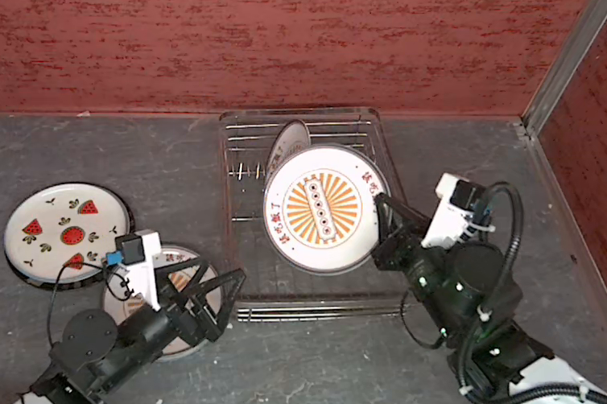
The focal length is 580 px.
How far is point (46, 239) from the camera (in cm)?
101.0
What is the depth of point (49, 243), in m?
1.006
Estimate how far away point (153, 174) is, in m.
1.151
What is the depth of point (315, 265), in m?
0.802
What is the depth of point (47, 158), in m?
1.174
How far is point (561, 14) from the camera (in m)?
1.097
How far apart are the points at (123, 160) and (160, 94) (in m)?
0.171
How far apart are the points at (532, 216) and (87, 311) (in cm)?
86.8
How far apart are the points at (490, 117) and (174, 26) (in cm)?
71.6
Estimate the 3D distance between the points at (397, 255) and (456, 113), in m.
0.691
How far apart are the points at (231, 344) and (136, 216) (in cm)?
30.2
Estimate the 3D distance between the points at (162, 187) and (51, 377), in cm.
51.5
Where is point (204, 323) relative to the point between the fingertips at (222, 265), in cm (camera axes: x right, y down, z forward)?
-1.9, 5.4, -8.5
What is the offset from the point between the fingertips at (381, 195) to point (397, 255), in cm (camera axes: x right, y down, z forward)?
0.0, 6.9, -7.8
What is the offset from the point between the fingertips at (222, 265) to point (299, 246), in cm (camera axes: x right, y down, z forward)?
10.8, -1.5, 7.2
